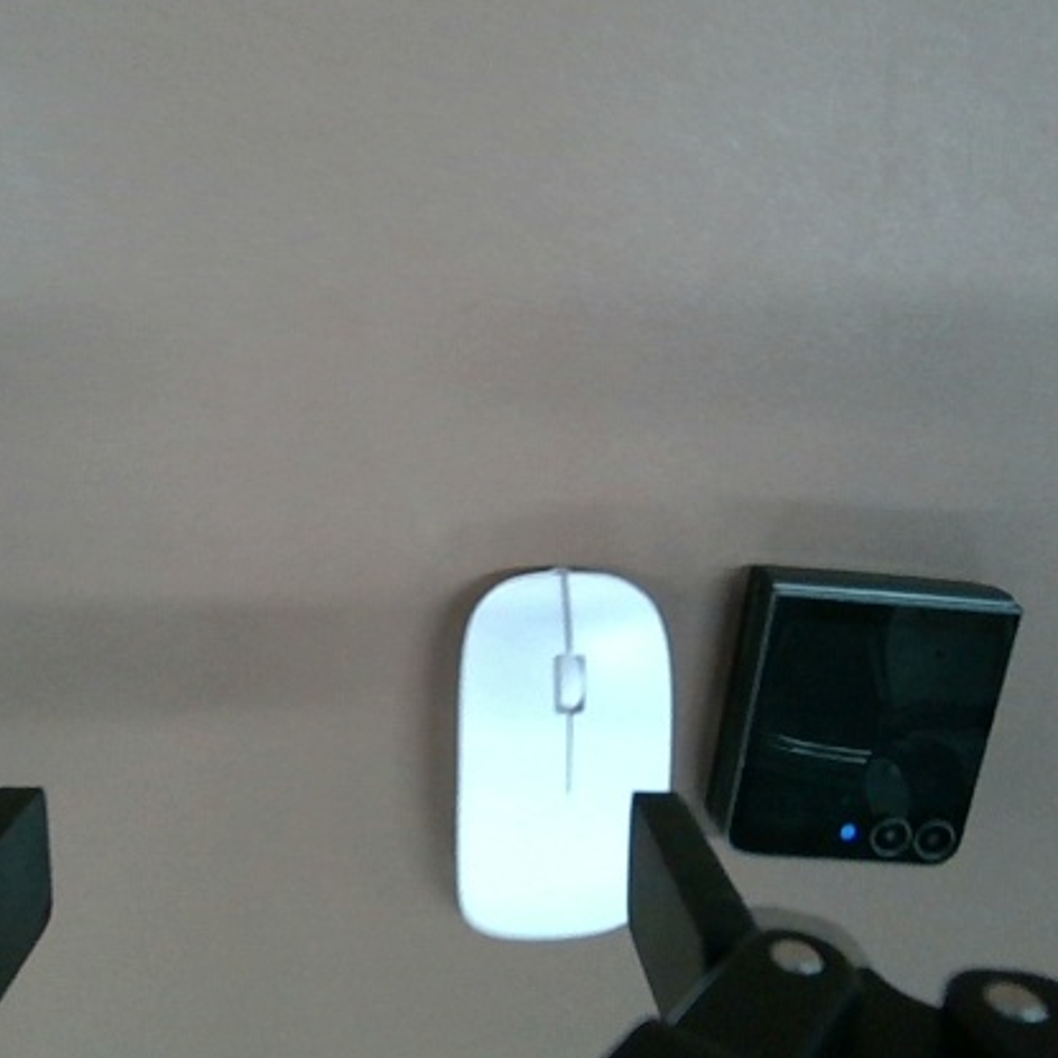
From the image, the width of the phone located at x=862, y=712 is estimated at 8 centimeters.
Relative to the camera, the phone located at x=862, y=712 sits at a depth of 28 centimeters.
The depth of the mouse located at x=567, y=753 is 26 centimeters.
